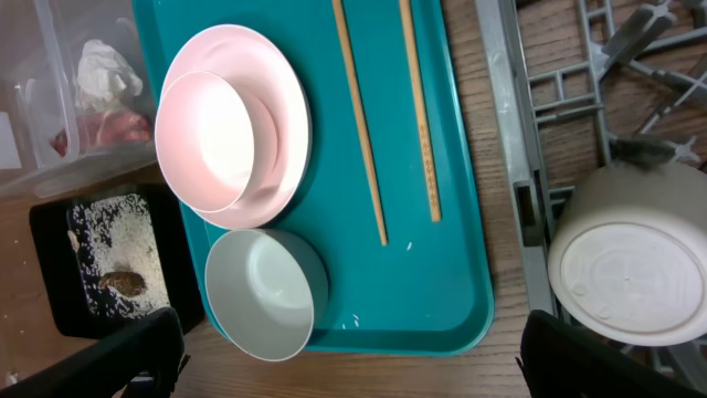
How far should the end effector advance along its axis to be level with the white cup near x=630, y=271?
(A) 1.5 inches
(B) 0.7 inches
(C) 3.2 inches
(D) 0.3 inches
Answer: (A)
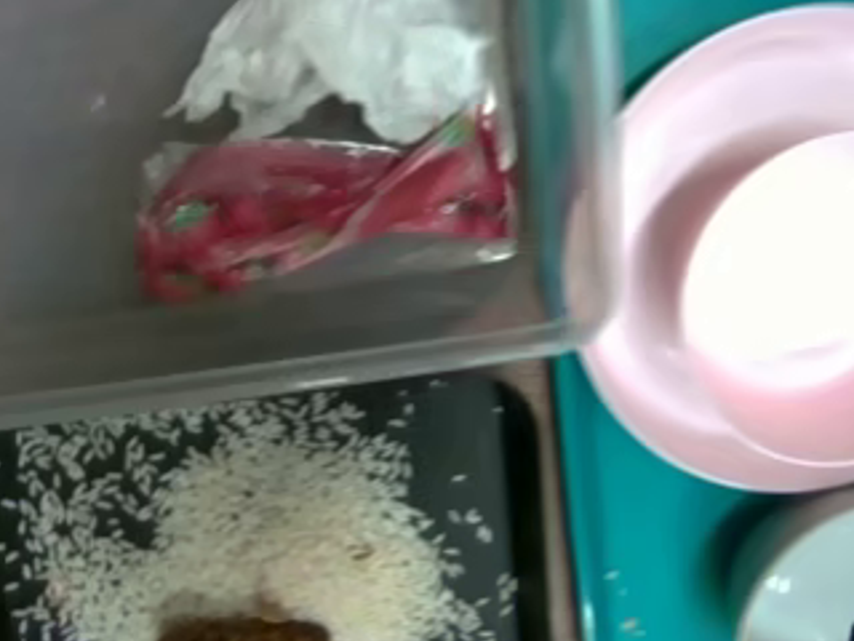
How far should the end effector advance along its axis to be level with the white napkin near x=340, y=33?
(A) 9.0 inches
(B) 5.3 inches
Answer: (A)
